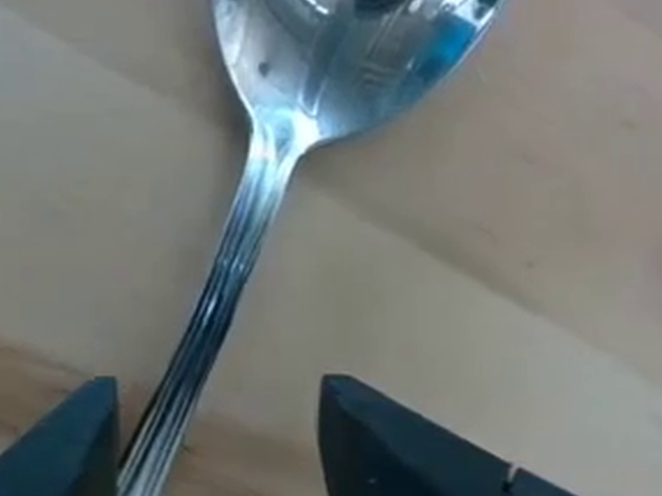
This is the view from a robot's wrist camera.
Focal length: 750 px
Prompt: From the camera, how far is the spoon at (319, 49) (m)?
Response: 0.103 m

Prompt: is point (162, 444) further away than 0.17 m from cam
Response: No

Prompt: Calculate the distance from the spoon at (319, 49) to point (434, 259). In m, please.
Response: 0.038 m

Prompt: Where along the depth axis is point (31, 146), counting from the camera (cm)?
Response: 10.3 cm

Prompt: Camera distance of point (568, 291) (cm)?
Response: 12.8 cm

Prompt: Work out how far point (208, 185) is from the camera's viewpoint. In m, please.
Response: 0.111 m

